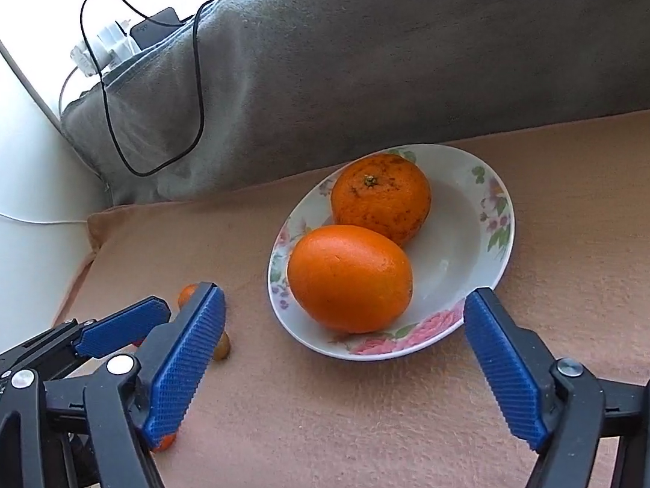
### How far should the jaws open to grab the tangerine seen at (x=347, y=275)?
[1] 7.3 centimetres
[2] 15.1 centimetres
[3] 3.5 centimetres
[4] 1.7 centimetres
1

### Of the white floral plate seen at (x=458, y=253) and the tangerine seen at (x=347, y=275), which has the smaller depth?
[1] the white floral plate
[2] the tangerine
2

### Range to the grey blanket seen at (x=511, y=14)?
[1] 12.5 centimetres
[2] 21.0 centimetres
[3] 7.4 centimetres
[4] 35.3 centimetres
2

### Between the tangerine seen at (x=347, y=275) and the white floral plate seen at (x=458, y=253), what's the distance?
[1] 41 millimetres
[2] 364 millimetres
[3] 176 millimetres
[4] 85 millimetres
4

